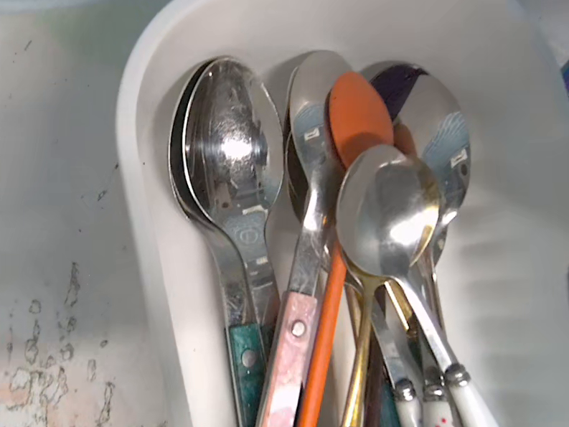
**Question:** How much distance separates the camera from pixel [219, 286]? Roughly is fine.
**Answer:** The depth is 20 cm.

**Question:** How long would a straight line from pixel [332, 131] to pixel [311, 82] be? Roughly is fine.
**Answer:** They're about 2 cm apart.

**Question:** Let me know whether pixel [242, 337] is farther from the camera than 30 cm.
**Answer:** No.

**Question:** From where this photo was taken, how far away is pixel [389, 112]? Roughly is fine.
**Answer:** 21 cm, roughly.

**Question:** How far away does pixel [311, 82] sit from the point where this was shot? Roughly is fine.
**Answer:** 20 cm from the camera.

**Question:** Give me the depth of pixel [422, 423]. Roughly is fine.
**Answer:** The depth is 21 cm.

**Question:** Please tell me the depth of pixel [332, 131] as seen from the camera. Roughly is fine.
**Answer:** Maybe 19 cm.

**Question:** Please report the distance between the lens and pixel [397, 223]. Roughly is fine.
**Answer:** Maybe 19 cm.

